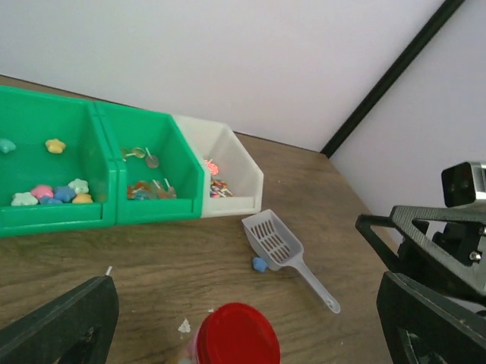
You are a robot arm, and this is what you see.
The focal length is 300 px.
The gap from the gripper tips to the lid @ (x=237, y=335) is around 14.3 centimeters.
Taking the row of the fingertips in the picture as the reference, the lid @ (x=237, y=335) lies below it.
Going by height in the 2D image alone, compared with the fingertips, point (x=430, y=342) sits lower.
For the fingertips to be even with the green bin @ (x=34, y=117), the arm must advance 31.1 centimeters.
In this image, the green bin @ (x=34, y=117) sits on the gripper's left.
